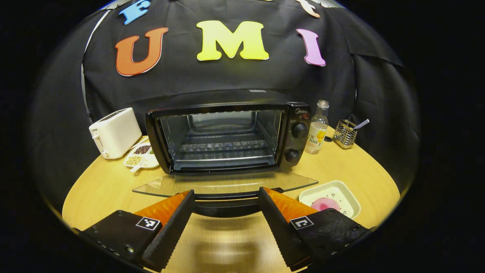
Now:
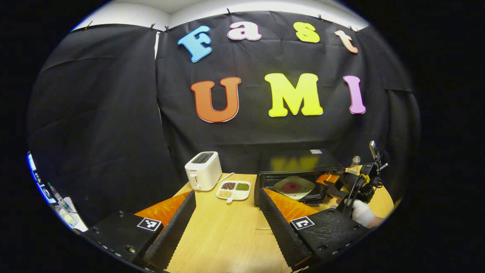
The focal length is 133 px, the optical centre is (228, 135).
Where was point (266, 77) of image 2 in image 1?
[198, 24]
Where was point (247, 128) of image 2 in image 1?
[169, 78]
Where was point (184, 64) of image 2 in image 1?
[117, 27]
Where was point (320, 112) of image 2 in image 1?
[265, 57]
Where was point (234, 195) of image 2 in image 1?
[146, 161]
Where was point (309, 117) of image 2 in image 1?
[251, 62]
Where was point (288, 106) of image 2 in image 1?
[223, 49]
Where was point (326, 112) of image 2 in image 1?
[273, 58]
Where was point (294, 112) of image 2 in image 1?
[230, 55]
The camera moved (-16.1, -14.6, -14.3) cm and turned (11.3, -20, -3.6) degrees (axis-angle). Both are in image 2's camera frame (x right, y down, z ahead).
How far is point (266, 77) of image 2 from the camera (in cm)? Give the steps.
Same point in image 1: (198, 24)
Lens distortion: too large to triangulate
Depth by eye ~ 67.2 cm
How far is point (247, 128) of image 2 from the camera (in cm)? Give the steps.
Same point in image 1: (169, 78)
Lens distortion: too large to triangulate
Depth by eye ~ 74.9 cm
